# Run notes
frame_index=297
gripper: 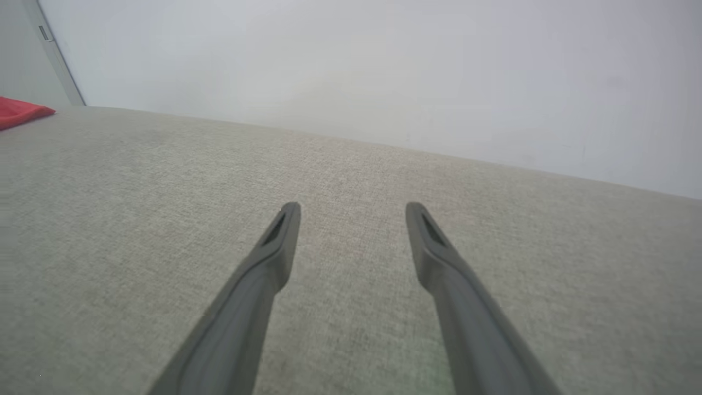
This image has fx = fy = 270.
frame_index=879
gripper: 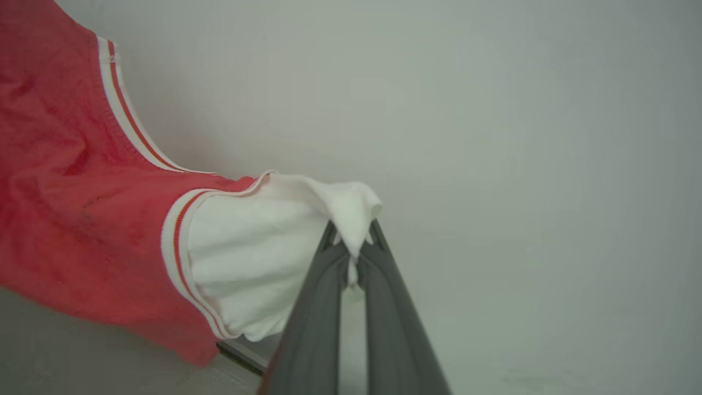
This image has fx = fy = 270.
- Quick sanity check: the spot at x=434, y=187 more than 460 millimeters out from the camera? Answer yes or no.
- No.
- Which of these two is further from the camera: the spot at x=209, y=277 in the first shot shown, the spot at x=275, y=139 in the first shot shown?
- That would be the spot at x=275, y=139 in the first shot shown.
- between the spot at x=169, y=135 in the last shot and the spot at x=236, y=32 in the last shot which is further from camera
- The spot at x=169, y=135 in the last shot sits farther back.
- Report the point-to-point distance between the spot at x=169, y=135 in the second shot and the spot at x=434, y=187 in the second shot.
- 338 millimeters
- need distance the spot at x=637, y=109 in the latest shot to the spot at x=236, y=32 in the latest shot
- They're about 386 millimeters apart.
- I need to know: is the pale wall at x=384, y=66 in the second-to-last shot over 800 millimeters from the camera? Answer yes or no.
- No.
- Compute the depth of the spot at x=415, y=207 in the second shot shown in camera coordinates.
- The spot at x=415, y=207 in the second shot shown sits about 313 millimeters away.
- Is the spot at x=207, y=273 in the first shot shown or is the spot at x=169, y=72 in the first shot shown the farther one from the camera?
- I'd go with the spot at x=169, y=72 in the first shot shown.
